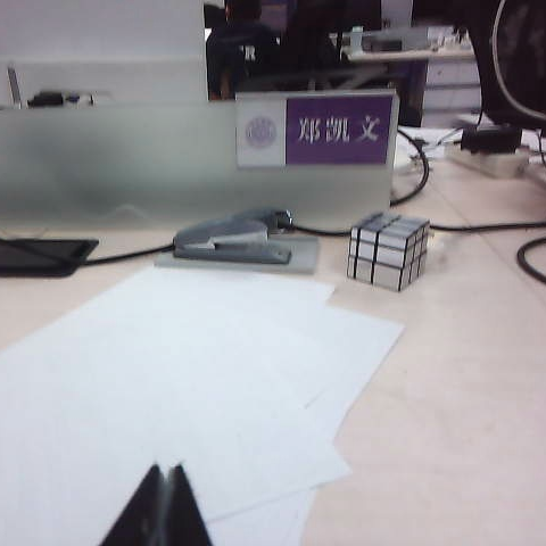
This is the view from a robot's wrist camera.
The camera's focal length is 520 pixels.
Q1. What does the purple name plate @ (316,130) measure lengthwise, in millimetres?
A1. About 183 mm.

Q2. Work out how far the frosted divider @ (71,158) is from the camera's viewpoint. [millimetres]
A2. About 674 mm.

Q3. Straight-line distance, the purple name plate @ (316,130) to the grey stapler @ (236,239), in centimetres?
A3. About 16.4 cm.

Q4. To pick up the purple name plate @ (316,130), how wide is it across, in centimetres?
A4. About 8.1 cm.

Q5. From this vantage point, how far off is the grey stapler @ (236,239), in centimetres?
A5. About 57.3 cm.

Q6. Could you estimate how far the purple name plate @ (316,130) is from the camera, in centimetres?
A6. About 60.5 cm.

